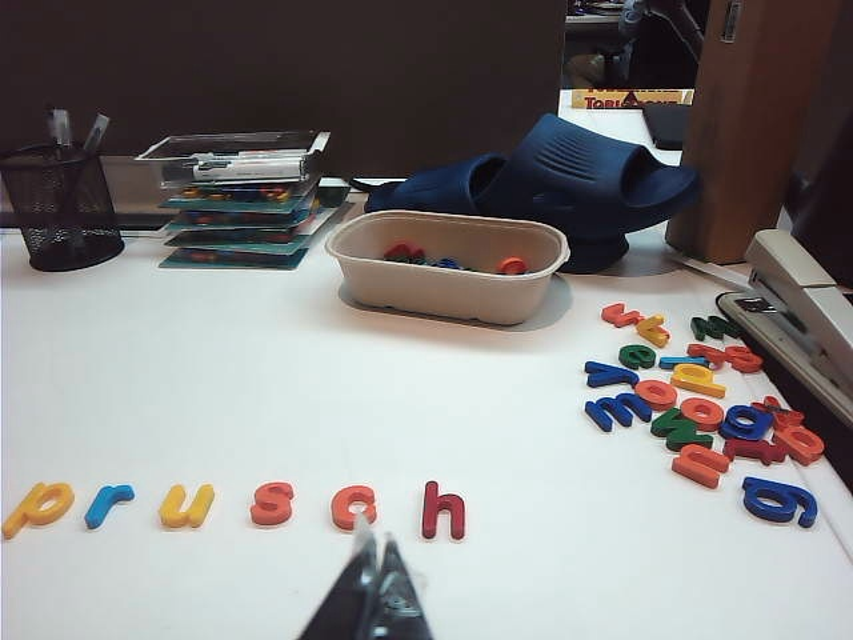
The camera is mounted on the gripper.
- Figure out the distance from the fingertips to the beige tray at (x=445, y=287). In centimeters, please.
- 35.3cm.
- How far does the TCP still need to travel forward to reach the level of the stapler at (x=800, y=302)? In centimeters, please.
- 28.2cm.
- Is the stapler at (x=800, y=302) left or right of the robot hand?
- Right.
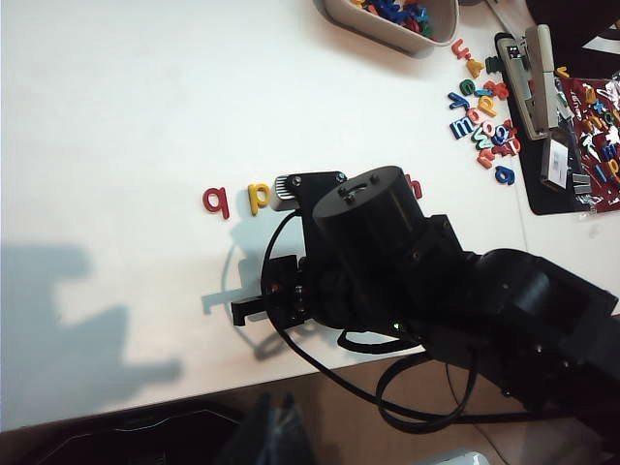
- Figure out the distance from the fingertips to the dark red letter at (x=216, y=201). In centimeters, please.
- 36.6cm.
